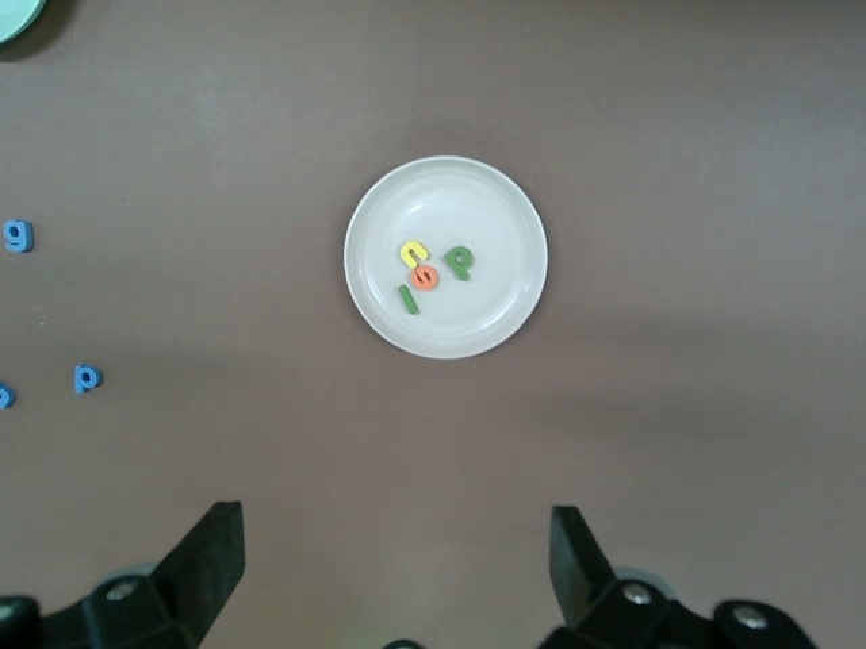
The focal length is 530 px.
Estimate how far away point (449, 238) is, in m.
0.53
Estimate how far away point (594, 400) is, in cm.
56.1
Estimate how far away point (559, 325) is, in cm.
54.5
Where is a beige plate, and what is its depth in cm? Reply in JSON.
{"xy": [490, 215], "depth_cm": 51.7}
